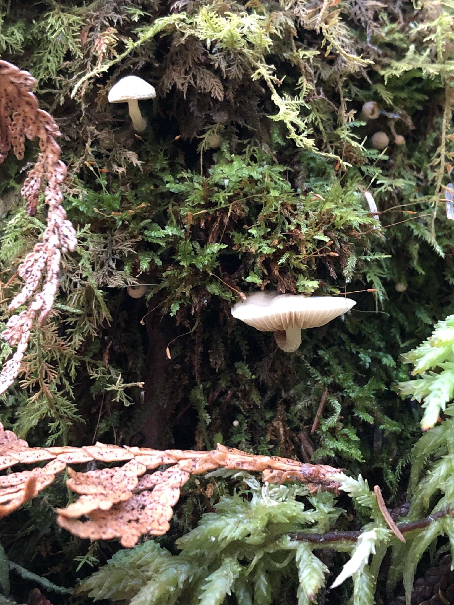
Question: Which has the larger distance to the camera, the mushroom @ 288,314 or the curled dry leaf @ 133,513?
Answer: mushroom

Question: How long is the mushroom @ 288,314? Answer in cm. Just the number.
Answer: 2.3

Question: How far into the scene is the thin brown stem @ 358,533, counting from the camera? Answer in cm. Just the number.
Answer: 8.2

